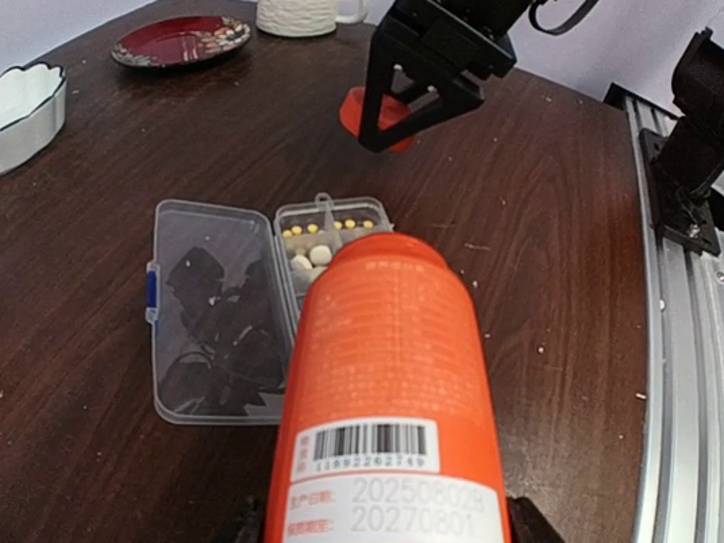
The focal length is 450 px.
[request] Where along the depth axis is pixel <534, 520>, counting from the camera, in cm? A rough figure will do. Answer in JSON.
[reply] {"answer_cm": 8}
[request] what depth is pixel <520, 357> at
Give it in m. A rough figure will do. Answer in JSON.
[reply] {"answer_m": 0.23}
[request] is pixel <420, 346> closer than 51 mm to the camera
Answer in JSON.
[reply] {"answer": false}
